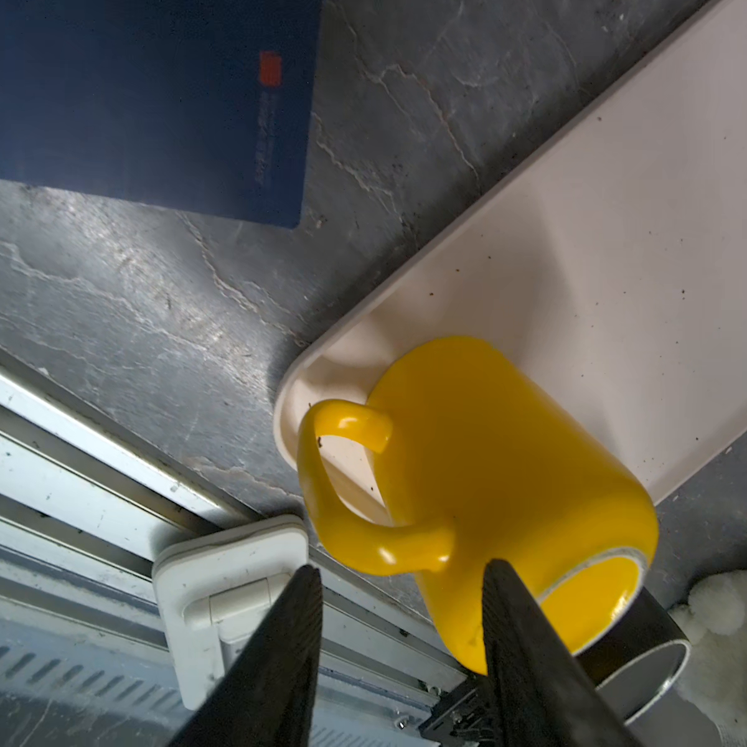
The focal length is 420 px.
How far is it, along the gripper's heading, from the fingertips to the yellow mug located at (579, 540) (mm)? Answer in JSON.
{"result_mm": 19}

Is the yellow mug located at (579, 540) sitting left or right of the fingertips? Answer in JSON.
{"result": "right"}

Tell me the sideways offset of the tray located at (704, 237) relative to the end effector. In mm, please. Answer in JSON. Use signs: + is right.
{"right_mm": 159}

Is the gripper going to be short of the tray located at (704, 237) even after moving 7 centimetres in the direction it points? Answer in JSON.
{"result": true}

